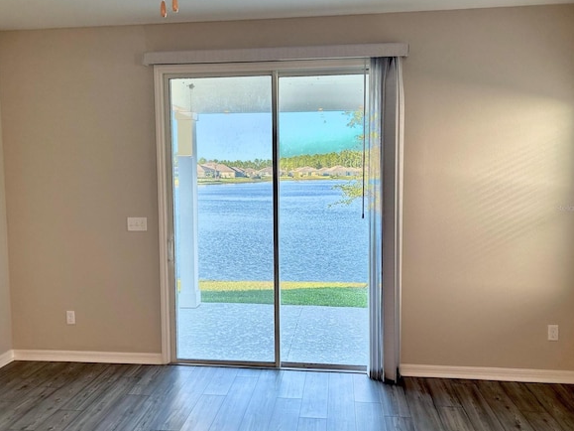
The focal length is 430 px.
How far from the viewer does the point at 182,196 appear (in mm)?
3434

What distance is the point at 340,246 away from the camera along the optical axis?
3345 millimetres

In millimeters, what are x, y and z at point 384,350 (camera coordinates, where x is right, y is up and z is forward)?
(709, -981, 3214)

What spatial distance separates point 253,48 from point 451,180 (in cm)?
173

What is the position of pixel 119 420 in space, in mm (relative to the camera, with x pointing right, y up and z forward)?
(-1037, -1266, 2683)

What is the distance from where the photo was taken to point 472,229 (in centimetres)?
317

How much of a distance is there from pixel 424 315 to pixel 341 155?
1.33 metres

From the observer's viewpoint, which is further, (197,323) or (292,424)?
(197,323)

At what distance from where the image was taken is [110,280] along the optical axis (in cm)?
347

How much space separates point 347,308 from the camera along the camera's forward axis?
3.41 m

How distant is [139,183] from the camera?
3.37 metres

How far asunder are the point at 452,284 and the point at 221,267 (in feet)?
5.76

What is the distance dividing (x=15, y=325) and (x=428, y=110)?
145 inches

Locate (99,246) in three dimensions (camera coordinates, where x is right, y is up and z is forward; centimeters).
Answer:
(-151, -25, 345)

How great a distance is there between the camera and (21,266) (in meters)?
3.53

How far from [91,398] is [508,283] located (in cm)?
303

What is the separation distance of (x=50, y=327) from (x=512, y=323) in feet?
11.8

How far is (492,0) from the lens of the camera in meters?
2.89

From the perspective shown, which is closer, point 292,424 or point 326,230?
point 292,424

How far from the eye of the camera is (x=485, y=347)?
10.6ft

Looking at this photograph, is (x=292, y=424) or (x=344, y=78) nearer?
(x=292, y=424)
